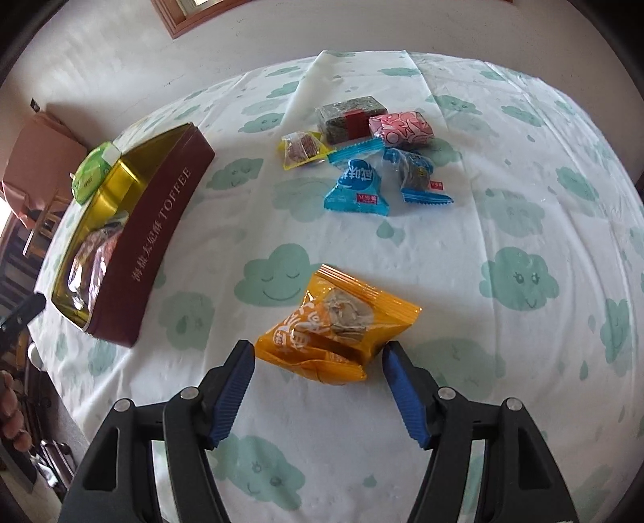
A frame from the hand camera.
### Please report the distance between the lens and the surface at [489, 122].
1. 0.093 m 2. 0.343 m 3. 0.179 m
3

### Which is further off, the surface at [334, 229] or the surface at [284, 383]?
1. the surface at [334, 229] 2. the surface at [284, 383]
1

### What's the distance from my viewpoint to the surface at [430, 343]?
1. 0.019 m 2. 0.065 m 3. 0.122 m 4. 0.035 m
3

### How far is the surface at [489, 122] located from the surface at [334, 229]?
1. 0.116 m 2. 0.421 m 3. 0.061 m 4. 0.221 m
4

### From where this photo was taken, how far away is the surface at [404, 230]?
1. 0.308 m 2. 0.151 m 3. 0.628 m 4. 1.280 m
2

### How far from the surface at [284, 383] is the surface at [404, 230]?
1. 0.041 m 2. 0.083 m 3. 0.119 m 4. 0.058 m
3

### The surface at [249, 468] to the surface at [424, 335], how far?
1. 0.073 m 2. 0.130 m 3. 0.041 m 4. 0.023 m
2

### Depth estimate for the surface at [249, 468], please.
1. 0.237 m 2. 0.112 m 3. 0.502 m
2

